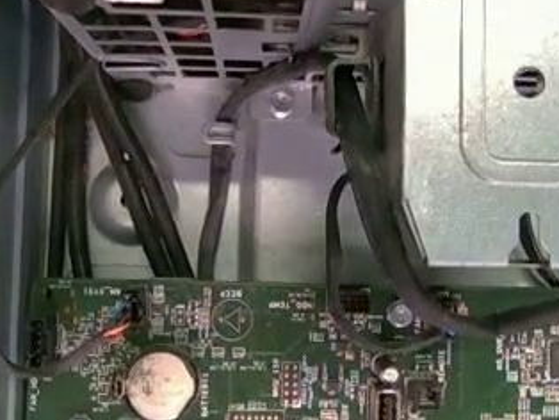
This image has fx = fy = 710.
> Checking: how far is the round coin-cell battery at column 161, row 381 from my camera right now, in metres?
It's about 0.206 m away.
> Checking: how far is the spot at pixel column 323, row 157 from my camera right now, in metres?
It's about 0.230 m away.
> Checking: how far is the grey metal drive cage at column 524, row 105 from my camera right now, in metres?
It's about 0.135 m away.
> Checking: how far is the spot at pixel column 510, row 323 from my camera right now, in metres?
It's about 0.203 m away.
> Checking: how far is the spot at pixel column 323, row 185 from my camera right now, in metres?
It's about 0.230 m away.
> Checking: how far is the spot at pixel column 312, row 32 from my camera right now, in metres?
It's about 0.169 m away.
